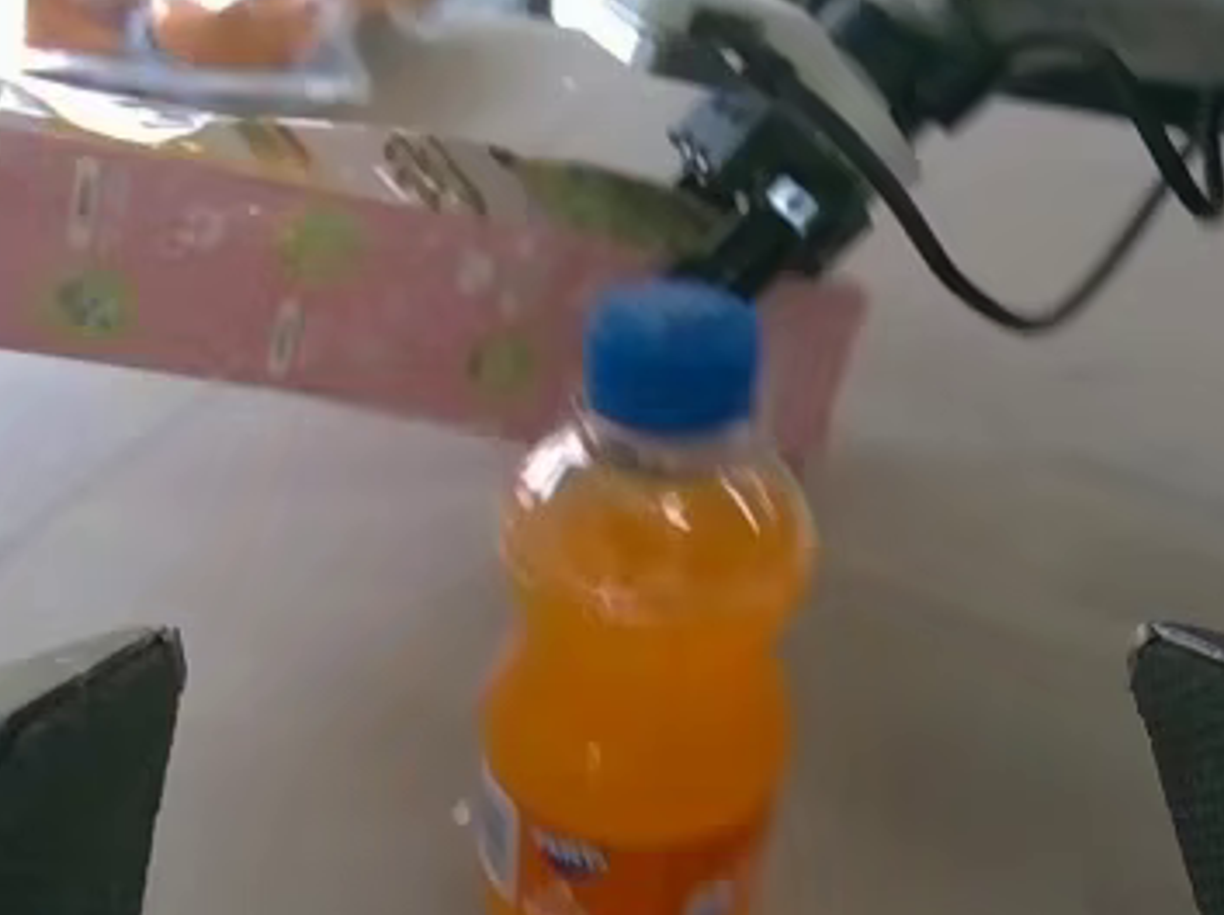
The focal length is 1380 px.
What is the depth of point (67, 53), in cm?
61.7
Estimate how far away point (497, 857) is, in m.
0.255
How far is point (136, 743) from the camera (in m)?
0.092
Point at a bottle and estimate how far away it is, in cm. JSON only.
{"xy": [629, 694], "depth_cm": 22.4}
